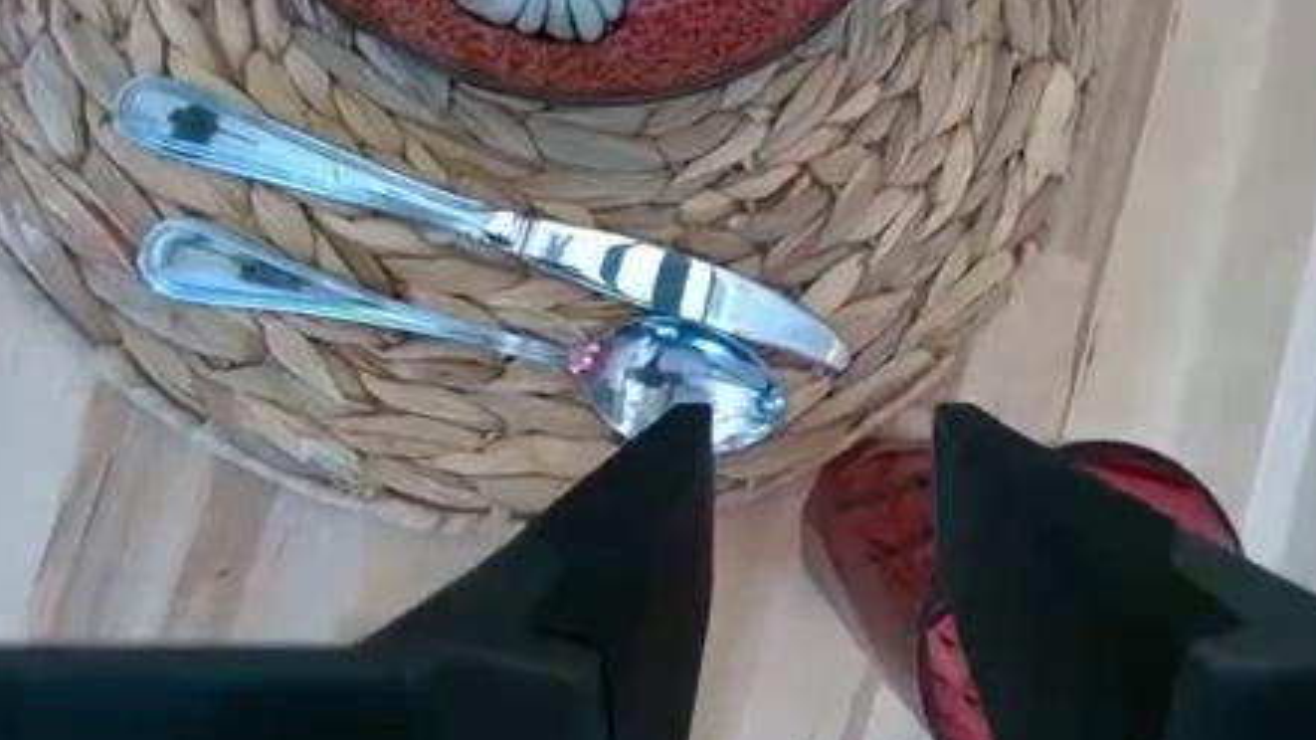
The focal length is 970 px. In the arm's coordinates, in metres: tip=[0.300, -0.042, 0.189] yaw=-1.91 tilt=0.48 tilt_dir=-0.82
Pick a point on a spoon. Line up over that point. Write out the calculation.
Spoon: pixel (663, 365)
Going straight down, the gripper lands at: (636, 394)
Offset right in the picture: about 0.007 m
Offset up in the picture: about 0.008 m
Picture right, in the arm's axes = (cos(yaw), sin(yaw)) = (cos(-1.91), sin(-1.91)) = (-0.333, -0.943)
Picture up, in the arm's axes = (-sin(yaw), cos(yaw)) = (0.943, -0.333)
Move = offset right * picture right + offset up * picture up = 0.007 * (-0.333, -0.943) + 0.008 * (0.943, -0.333) = (0.005, -0.009) m
Goal = tip + move = (0.300, -0.042) + (0.005, -0.009) = (0.305, -0.051) m
Length of the move = sqrt(0.005^2 + (-0.009)^2) = 0.010 m
Lined up to begin with (within 0.02 m)? 0.010 < 0.02, so yes
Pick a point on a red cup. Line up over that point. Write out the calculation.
Red cup: pixel (869, 502)
Going straight down, the gripper lands at: (636, 394)
Offset right in the picture: about 0.063 m
Offset up in the picture: about -0.030 m
Picture right, in the arm's axes = (cos(yaw), sin(yaw)) = (cos(-1.91), sin(-1.91)) = (-0.333, -0.943)
Picture up, in the arm's axes = (-sin(yaw), cos(yaw)) = (0.943, -0.333)
Move = offset right * picture right + offset up * picture up = 0.063 * (-0.333, -0.943) + (-0.030) * (0.943, -0.333) = (-0.049, -0.049) m
Goal = tip + move = (0.300, -0.042) + (-0.049, -0.049) = (0.251, -0.091) m
Length of the move = sqrt((-0.049)^2 + (-0.049)^2) = 0.069 m
Lined up to begin with (within 0.02 m)? 0.069 >= 0.02, so no
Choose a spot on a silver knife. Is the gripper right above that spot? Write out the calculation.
Silver knife: pixel (186, 123)
Going straight down, the gripper lands at: (636, 394)
Offset right in the picture: about -0.122 m
Offset up in the picture: about 0.073 m
Picture right, in the arm's axes = (cos(yaw), sin(yaw)) = (cos(-1.91), sin(-1.91)) = (-0.333, -0.943)
Picture up, in the arm's axes = (-sin(yaw), cos(yaw)) = (0.943, -0.333)
Move = offset right * picture right + offset up * picture up = -0.122 * (-0.333, -0.943) + 0.073 * (0.943, -0.333) = (0.109, 0.091) m
Goal = tip + move = (0.300, -0.042) + (0.109, 0.091) = (0.409, 0.049) m
Length of the move = sqrt(0.109^2 + 0.091^2) = 0.142 m
Lined up (within 0.02 m)? 0.142 >= 0.02, so no
